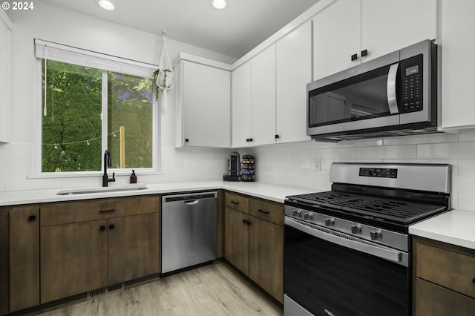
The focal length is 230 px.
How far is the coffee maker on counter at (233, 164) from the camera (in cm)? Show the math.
Edge pixels: (233, 151), (232, 181)
Real size ≈ 39.4 cm
Size in pixels = √((233 - 232)² + (181 - 151)²) = 30 px
Distance = focal length · real size / size in pixels = 230 · 39.4 / 30 = 302.1 cm
